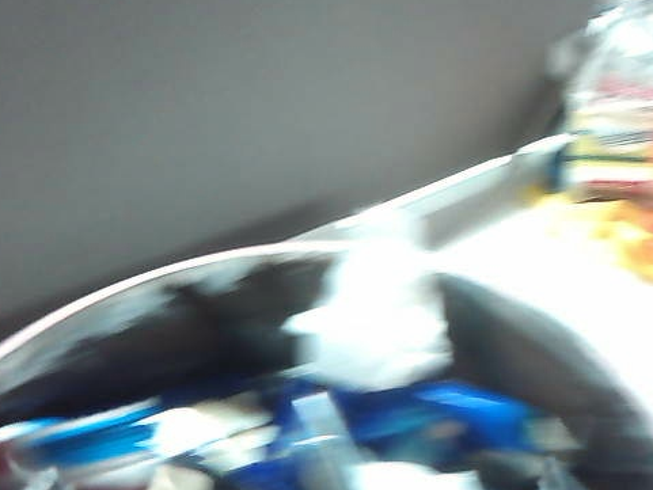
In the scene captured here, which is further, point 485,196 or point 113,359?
point 485,196

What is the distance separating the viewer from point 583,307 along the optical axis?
0.615m

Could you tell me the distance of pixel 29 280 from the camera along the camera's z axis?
51.9 centimetres

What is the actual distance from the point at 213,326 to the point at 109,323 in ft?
0.129

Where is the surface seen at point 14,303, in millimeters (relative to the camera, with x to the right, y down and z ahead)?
(-254, 48, 521)

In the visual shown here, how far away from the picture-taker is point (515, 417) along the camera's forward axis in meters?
0.213

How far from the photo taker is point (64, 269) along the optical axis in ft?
1.747

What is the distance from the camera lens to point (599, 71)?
2.376 ft

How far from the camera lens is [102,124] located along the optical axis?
0.487m

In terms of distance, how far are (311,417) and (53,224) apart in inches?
15.27

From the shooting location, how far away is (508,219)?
29.32 inches

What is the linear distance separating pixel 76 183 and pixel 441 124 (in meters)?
0.406

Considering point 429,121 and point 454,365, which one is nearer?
point 454,365

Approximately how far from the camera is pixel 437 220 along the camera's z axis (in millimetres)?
744

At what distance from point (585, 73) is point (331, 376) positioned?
0.658 m

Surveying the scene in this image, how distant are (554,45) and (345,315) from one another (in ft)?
2.172

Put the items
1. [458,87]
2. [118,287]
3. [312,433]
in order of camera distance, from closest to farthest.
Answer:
[312,433] < [118,287] < [458,87]

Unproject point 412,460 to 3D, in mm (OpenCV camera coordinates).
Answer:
(31, 77, 219)

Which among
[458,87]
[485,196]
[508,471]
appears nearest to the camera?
[508,471]

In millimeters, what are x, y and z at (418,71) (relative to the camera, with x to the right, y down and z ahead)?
(98, -184, 649)

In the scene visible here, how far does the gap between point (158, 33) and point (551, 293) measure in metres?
0.447

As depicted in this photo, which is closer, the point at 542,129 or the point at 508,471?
the point at 508,471

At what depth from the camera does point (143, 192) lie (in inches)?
21.13
